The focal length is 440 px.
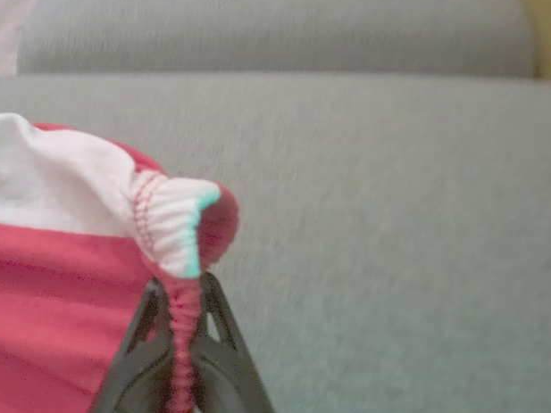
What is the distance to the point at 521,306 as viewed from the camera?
0.624ft

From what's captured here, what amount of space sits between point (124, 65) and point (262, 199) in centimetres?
31.1

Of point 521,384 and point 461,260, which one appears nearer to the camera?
point 521,384

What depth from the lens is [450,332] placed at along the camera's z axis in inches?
7.05

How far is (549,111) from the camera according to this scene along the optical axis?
0.988 ft

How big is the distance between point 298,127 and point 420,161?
0.067 metres

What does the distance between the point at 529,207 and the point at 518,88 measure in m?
0.122

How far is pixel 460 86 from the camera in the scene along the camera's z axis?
0.322 m

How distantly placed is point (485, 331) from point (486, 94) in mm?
184

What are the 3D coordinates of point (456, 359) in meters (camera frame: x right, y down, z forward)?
(0.065, 0.056, 0.171)

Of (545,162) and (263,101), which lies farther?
(263,101)

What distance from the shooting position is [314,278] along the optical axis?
18.9 cm

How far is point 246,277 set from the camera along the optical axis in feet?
0.610

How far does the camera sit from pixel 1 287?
0.134m

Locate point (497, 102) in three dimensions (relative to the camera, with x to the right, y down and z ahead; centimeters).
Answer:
(13.1, -6.2, 30.5)

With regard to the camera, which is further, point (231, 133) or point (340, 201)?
point (231, 133)

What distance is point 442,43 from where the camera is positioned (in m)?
0.459
